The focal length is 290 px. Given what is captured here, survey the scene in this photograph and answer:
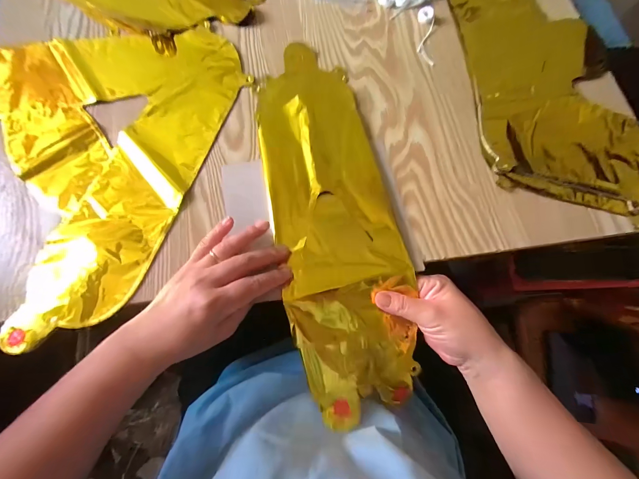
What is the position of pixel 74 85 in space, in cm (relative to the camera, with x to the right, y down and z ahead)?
(-30.5, -19.3, 35.7)

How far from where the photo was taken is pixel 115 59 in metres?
0.377

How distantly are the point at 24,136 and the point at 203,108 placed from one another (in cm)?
20.5

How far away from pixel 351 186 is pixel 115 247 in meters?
0.258

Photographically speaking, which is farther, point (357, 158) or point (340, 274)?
point (357, 158)

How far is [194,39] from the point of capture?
38.7 centimetres

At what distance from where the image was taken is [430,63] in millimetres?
386

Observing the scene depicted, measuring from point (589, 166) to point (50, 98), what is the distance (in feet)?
2.132

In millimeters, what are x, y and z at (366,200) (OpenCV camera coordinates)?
(52, -42, 313)

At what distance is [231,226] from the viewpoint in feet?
0.945

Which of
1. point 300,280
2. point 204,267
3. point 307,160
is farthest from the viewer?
point 307,160

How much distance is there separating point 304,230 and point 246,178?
90mm

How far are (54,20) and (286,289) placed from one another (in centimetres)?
49.5

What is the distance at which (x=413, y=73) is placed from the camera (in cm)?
38.0

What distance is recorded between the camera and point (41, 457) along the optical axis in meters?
0.215

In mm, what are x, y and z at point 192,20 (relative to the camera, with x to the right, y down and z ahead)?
(-183, -315, 412)

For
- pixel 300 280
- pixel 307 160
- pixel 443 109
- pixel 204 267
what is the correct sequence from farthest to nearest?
pixel 443 109 > pixel 307 160 > pixel 300 280 > pixel 204 267

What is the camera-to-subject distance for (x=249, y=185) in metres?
0.321

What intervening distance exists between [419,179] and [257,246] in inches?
7.82

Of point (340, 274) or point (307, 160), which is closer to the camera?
point (340, 274)

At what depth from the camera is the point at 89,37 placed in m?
0.387

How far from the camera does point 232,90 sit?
365 millimetres
